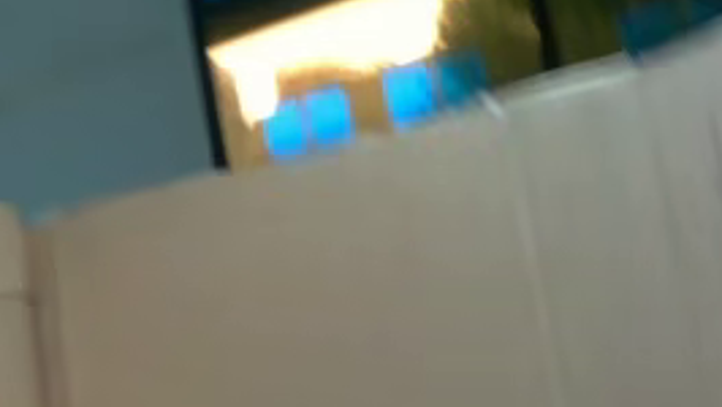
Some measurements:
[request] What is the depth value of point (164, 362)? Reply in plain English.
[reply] In camera coordinates, point (164, 362) has a depth of 114.3cm.
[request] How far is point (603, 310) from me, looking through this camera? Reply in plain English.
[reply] Point (603, 310) has a depth from the camera of 88.2cm.
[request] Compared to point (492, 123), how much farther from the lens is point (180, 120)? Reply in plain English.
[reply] Behind point (492, 123), at a greater camera distance, sits point (180, 120), by 211.2cm.
